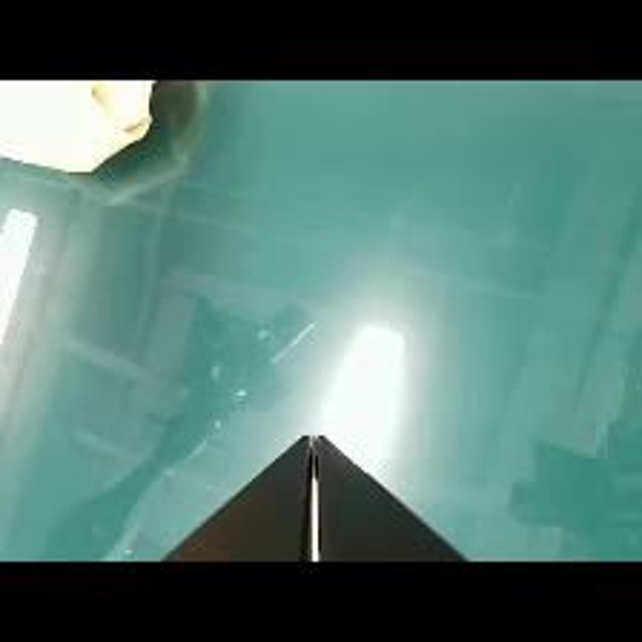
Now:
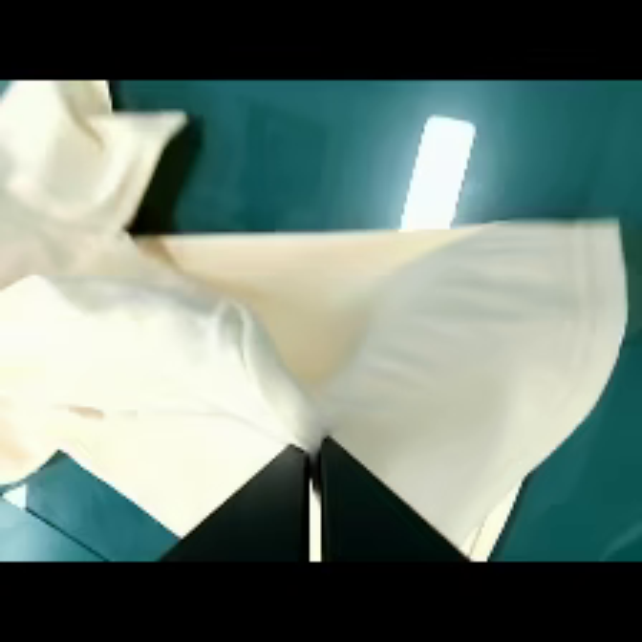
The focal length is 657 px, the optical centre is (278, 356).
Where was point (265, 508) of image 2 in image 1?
on the gripper
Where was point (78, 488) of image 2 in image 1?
out of view
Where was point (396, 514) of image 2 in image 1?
on the gripper
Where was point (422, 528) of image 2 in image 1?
on the gripper
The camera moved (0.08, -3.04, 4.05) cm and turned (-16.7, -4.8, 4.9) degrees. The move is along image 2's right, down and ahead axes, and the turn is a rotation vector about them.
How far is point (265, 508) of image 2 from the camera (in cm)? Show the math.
Same point in image 1: it moves with the camera, so can't triangulate
Depth by eye ≈ 12.2 cm
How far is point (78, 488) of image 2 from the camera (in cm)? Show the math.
Same point in image 1: out of view, so can't triangulate
Depth by eye ≈ 52.4 cm
